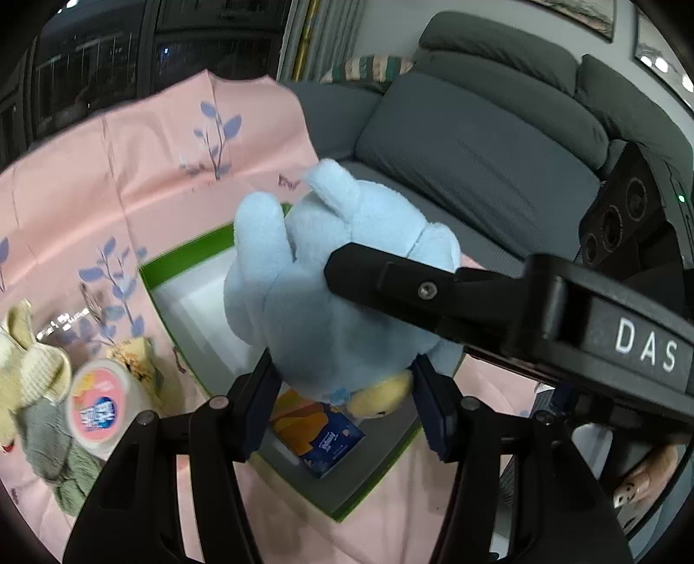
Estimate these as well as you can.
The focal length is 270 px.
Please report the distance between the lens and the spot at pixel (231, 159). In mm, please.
466 mm

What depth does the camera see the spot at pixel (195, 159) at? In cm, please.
41 cm

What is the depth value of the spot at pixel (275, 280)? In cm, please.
10 cm

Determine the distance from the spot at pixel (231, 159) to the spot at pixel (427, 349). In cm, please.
53 cm

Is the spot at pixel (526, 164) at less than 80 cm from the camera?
yes

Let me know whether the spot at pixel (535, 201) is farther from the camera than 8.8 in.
yes

